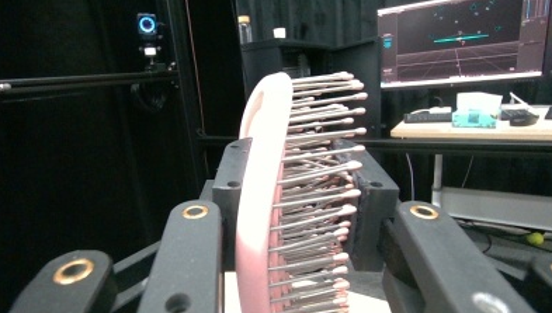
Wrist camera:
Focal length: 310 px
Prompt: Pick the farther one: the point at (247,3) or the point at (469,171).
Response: Measured from the camera, the farther of the point at (247,3) and the point at (469,171) is the point at (247,3).

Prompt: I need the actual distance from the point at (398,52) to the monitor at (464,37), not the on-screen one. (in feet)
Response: The distance of the point at (398,52) from the monitor at (464,37) is about 0.8 feet.

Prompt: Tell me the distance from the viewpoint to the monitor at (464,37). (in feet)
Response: The monitor at (464,37) sits 4.2 feet from the camera.

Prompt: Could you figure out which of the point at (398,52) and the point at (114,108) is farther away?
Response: Between the point at (398,52) and the point at (114,108), the one lying at greater depth is the point at (398,52).

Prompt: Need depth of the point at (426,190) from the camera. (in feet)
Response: The distance from the camera to the point at (426,190) is 5.1 feet.

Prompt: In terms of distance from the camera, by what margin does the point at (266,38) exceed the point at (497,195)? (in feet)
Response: The point at (266,38) is more remote from the camera than the point at (497,195) by 2.4 feet.

